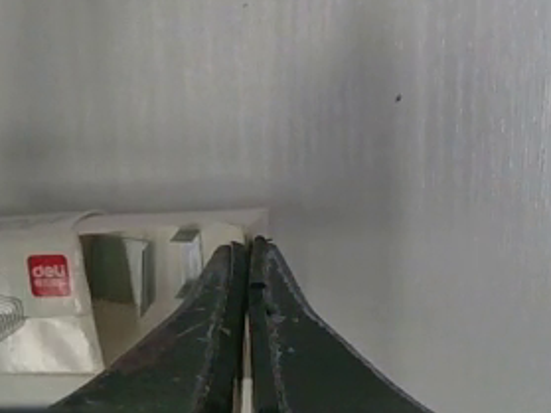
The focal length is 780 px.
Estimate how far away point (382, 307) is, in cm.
15.4
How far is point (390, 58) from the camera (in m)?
0.14
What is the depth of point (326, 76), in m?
0.14
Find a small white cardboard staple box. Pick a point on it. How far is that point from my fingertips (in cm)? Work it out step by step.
Where the fingertips would meet: at (249, 260), depth ≈ 14.9 cm
Small white cardboard staple box: at (42, 291), depth ≈ 14.8 cm
Forward = object depth - fingertip depth = 14.8 - 14.9 = -0.1 cm
Right of the fingertips ≈ -3.9 cm
Down from the fingertips ≈ 0.6 cm
Straight-line distance = √(forward² + right² + down²) = √((-0.1)² + (-3.9)² + 0.6²) = 3.9 cm
